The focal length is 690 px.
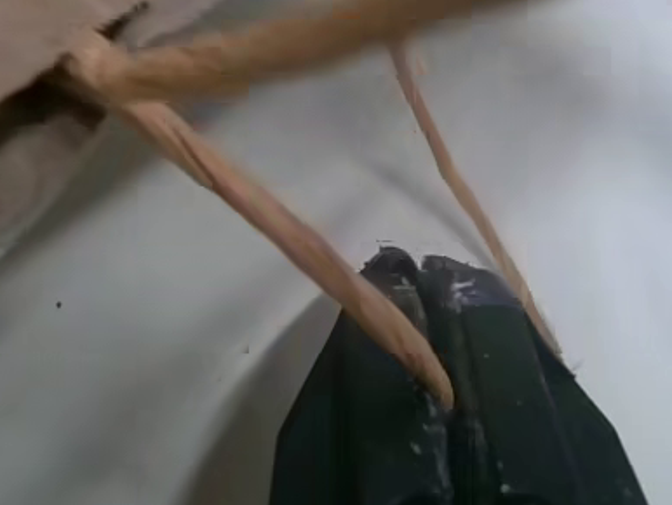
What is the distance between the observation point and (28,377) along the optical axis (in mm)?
84

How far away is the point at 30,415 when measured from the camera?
81 mm

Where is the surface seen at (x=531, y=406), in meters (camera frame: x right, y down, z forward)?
(0.018, 0.014, 0.064)

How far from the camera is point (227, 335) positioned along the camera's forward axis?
0.325ft

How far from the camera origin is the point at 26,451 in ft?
0.259

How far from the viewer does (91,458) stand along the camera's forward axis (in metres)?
0.081

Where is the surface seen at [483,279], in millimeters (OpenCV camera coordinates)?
(18, 3, 85)

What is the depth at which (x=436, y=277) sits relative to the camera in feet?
0.279

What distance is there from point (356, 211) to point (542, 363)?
6.6cm

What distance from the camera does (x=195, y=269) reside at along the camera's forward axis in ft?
0.342

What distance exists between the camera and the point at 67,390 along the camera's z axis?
84mm

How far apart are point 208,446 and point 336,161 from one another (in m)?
0.067

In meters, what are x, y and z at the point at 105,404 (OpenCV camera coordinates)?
(-0.028, 0.019, 0.085)

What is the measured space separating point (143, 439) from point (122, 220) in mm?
34

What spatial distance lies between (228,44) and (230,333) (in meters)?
0.051

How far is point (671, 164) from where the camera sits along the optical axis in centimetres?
21.4
